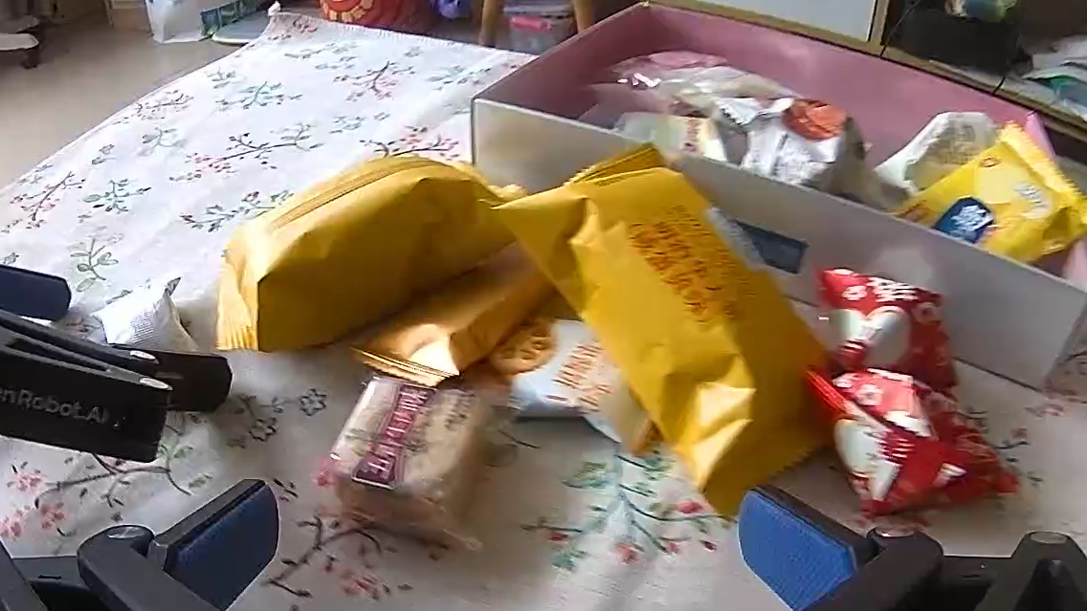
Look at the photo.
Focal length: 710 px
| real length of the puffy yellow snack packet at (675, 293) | 10.1 cm. |
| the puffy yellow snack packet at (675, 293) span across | 5.0 cm. |
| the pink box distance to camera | 20.3 cm. |
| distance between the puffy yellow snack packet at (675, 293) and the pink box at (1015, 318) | 13.4 cm. |
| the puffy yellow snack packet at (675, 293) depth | 18.2 cm. |
